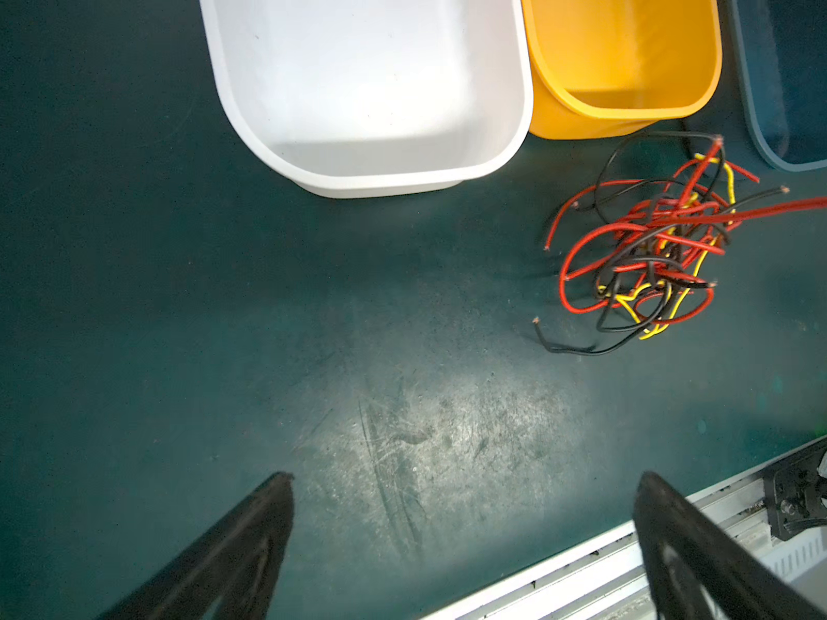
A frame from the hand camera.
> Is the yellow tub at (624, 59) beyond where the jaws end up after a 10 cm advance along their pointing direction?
Yep.
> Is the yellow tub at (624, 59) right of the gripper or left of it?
Pretty sure it's right.
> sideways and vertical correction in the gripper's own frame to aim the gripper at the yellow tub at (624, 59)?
Go 14.9 cm right and 12.8 cm up.
